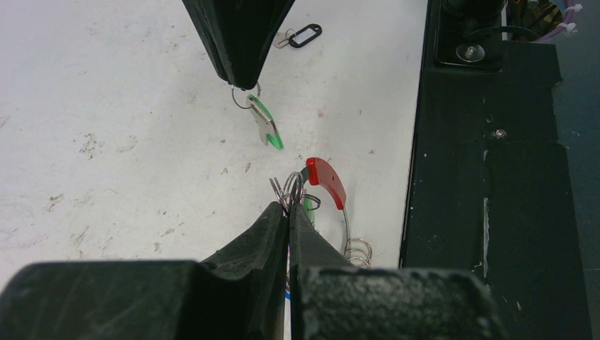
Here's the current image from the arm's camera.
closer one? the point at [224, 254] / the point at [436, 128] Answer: The point at [224, 254] sits closer.
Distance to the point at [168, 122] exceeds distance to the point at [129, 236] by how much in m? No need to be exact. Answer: Approximately 0.06 m.
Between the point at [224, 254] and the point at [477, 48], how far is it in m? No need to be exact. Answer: That's roughly 0.38 m.
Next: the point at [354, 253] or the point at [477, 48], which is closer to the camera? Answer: The point at [354, 253] is closest.
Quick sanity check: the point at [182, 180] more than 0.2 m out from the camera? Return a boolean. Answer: true
